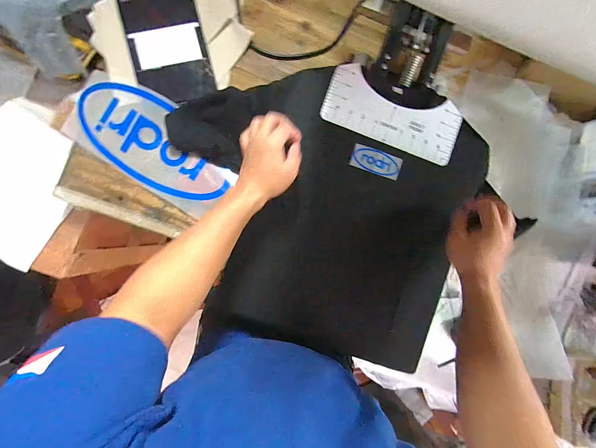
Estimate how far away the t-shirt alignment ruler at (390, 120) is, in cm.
48.7
